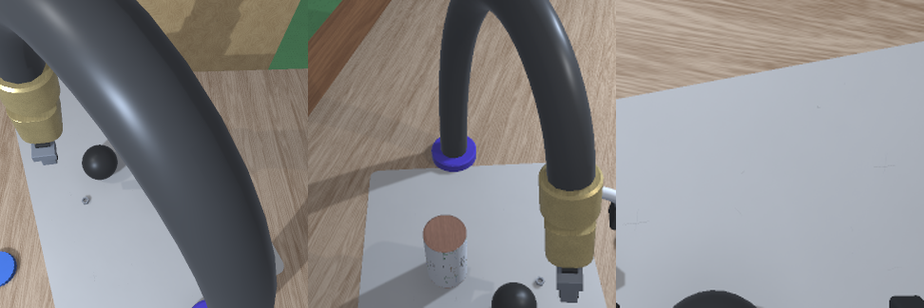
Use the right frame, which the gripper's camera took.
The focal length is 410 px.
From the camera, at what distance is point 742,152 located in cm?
25.4

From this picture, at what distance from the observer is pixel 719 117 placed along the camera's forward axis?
0.25 meters

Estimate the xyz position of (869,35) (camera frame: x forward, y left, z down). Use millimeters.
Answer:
(274, -63, -76)

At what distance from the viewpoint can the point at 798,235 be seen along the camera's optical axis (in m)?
0.26

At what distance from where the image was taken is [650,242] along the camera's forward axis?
0.787 feet

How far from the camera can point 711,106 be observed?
249 mm

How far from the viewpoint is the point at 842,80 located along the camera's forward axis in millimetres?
269

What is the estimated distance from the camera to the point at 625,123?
0.773 ft

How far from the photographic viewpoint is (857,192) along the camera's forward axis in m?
0.27

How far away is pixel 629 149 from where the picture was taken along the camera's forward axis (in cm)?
23.6
